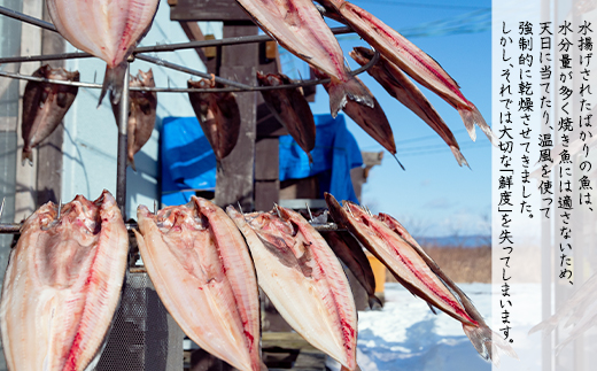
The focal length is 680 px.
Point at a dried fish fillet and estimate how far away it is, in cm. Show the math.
Pixel: (417, 273)
Opposite edges: (327, 193), (516, 356)
Size in pixels = sqrt((516 - 327)^2 + (356 - 193)^2) = 250 px
True size ≈ 37.7 cm
Depth = focal length * true size / size in pixels = 680 * 37.7 / 250 = 102.5 cm
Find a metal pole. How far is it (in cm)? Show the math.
Pixel: (123, 146)
Opposite edges: (123, 217), (128, 63)
Size in pixels = sqrt((128 - 123)^2 + (217 - 63)^2) = 154 px
True size ≈ 30.1 cm
Depth = focal length * true size / size in pixels = 680 * 30.1 / 154 = 132.9 cm
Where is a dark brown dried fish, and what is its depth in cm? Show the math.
Pixel: (408, 95)
Opposite edges: (358, 47), (467, 164)
Size in pixels = sqrt((467 - 358)^2 + (164 - 47)^2) = 160 px
True size ≈ 28.2 cm
Depth = focal length * true size / size in pixels = 680 * 28.2 / 160 = 119.8 cm
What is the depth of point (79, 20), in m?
0.866
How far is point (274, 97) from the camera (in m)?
1.606
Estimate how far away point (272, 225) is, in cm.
105.3
